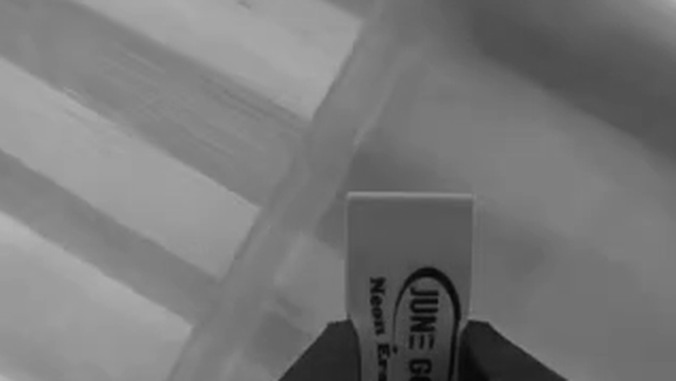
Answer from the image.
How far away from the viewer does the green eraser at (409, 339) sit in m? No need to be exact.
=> 0.10 metres.
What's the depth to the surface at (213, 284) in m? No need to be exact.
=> 0.22 metres.
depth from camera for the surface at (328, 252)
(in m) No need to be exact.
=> 0.23 metres.
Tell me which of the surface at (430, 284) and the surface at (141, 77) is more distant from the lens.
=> The surface at (141, 77).
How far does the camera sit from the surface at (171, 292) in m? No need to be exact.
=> 0.22 metres.
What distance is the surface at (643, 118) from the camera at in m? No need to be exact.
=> 0.23 metres.
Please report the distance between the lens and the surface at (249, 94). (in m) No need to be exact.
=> 0.24 metres.
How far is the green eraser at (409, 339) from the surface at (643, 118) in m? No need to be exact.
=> 0.17 metres.
